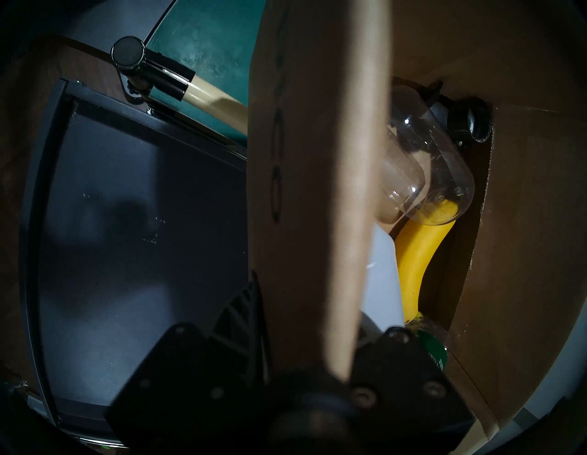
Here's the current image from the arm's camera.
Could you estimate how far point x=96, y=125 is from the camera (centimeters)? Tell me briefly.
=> 21.5 cm.
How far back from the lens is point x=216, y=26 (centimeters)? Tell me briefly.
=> Looks like 26.7 cm.
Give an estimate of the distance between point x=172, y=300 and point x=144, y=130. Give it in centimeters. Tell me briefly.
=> Looks like 25.5 cm.
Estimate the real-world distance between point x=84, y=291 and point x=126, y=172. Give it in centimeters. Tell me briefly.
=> About 18.6 cm, straight-line.
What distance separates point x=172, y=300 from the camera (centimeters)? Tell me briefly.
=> Roughly 34.4 cm.
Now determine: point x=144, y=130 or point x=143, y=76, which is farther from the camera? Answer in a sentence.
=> I'd go with point x=144, y=130.
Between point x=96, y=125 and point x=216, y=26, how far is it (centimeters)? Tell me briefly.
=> ~21.0 cm
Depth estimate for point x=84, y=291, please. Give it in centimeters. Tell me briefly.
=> 27.0 cm, roughly.
